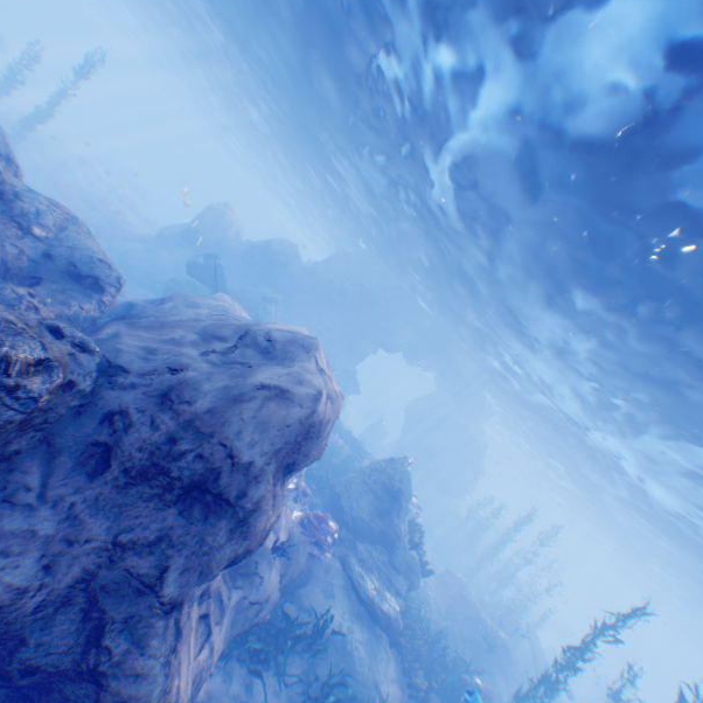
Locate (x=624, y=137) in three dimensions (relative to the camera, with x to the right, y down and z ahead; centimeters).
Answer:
(523, -410, 724)

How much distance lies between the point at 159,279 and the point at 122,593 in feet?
78.6

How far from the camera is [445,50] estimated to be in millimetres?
9195

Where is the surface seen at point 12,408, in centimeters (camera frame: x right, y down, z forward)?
(-310, 52, 342)

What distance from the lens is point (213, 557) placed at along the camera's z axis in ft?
16.0

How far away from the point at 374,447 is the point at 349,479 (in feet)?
77.1

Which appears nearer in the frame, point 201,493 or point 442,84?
point 201,493

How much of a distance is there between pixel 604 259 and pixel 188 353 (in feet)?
34.5

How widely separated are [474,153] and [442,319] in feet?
58.2

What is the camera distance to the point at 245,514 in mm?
5218

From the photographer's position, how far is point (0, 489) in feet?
13.8

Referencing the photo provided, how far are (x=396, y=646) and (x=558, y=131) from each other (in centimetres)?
1517

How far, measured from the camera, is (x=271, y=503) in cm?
572

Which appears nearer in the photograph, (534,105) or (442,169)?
(534,105)

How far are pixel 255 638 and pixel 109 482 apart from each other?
7070 mm

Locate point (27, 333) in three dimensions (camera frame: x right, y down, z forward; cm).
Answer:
(-345, -19, 399)

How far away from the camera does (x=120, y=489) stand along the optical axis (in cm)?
455

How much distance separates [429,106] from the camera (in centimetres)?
1123

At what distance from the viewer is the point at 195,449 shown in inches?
188

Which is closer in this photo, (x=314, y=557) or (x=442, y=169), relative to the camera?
(x=314, y=557)

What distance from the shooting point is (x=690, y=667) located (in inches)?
2936

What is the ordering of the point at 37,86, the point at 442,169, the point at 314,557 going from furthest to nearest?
the point at 37,86 → the point at 442,169 → the point at 314,557

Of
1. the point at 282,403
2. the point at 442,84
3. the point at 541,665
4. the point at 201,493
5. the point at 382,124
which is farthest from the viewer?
the point at 541,665
